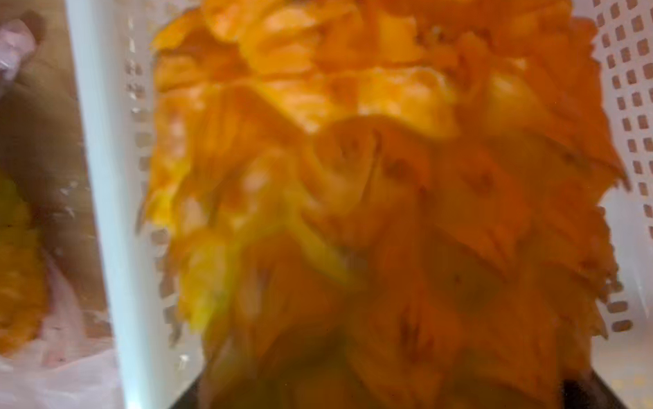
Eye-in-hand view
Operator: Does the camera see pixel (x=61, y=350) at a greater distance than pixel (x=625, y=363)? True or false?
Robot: true
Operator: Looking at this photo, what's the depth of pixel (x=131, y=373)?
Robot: 21.8 cm
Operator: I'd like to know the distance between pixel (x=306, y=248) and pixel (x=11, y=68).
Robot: 36.7 cm
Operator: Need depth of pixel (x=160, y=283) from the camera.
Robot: 22.1 cm
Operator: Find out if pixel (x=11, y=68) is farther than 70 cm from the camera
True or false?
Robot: false
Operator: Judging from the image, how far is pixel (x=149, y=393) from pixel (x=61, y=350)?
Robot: 18.9 cm
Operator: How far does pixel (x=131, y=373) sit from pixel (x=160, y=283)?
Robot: 3.3 cm
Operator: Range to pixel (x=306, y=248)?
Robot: 7.7 cm
